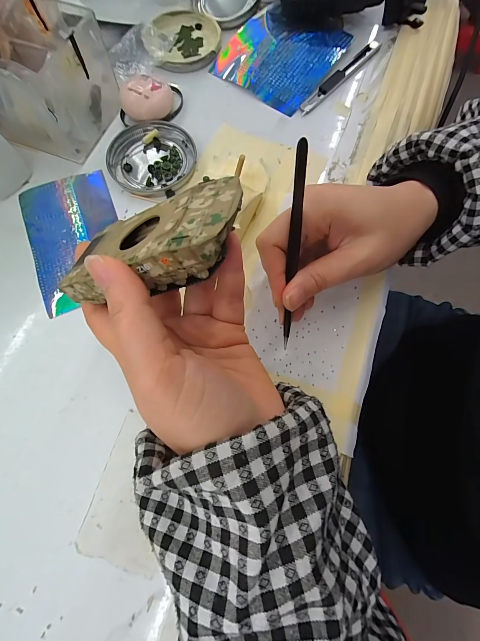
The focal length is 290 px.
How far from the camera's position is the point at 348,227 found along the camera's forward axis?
0.179 m

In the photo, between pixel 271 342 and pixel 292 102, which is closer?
pixel 271 342

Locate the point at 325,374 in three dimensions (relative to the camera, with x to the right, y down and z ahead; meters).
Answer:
(0.063, 0.040, 0.214)

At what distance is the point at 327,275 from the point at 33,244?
0.243 meters

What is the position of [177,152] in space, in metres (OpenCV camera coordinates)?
(-0.059, -0.158, 0.273)

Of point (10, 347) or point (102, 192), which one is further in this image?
point (102, 192)

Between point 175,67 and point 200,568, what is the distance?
41.0 centimetres

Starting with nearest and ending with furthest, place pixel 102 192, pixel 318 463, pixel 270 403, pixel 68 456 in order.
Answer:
pixel 318 463 < pixel 270 403 < pixel 68 456 < pixel 102 192

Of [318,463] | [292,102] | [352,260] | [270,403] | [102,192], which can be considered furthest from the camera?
[292,102]

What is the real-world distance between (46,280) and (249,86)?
27.4cm

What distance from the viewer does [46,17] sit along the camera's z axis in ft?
0.802

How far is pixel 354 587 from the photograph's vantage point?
120 mm

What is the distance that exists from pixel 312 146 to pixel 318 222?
0.149 meters

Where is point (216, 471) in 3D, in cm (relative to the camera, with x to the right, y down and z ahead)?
(-0.8, 5.3, 10.2)

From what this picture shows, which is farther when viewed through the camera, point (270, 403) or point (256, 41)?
point (256, 41)

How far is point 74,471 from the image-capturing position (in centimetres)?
19.9

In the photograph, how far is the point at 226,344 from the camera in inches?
6.51

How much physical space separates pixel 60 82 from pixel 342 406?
1.069ft

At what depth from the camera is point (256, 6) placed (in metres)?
0.314

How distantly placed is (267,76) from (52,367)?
34.0 centimetres

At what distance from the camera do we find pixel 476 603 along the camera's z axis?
303mm

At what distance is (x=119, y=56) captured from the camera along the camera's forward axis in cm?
30.0

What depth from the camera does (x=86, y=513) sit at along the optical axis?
190mm
